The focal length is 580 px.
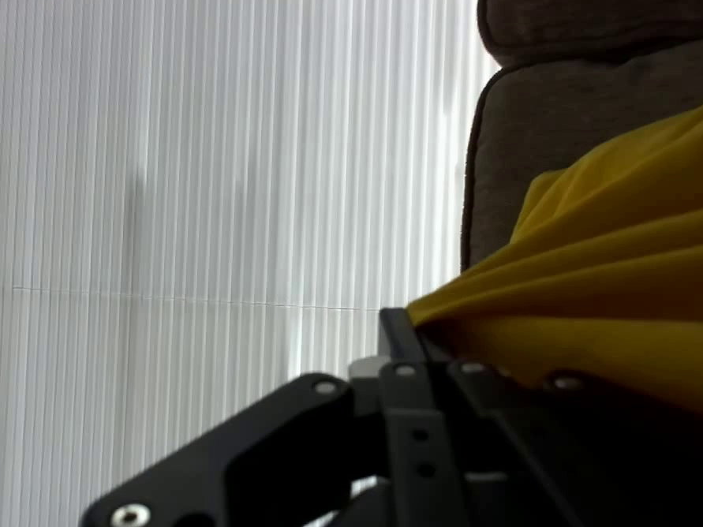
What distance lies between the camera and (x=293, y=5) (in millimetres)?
918

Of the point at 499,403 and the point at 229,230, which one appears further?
the point at 229,230

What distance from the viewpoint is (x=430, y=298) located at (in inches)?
6.36

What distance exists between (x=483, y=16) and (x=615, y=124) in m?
0.155

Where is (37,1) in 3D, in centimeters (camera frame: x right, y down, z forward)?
(-57.7, -48.3, 102.6)

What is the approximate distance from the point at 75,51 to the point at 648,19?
0.936 meters

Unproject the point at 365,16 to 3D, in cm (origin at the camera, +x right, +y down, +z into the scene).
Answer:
(2.0, -37.8, 89.1)

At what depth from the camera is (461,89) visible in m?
0.855

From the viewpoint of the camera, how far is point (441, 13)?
34.07 inches

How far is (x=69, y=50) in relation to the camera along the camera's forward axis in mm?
1005

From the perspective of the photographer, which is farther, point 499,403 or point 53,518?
point 53,518

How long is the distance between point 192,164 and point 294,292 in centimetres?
27.7

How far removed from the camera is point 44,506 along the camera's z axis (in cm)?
96.5

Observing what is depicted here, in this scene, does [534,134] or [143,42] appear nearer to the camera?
[534,134]

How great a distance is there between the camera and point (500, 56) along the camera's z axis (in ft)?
1.622

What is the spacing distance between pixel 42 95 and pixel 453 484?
114.2cm

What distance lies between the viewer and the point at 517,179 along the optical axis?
0.463 meters
